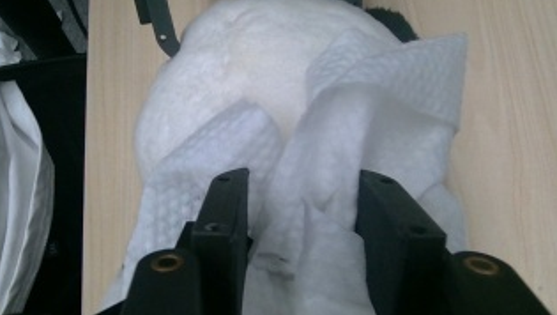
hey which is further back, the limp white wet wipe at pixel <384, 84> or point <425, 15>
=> point <425, 15>
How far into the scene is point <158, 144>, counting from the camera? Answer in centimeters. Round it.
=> Looks like 14 cm.
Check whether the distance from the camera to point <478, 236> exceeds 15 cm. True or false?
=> true
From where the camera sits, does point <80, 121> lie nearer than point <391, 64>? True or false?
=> false
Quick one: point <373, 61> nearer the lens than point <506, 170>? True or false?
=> true
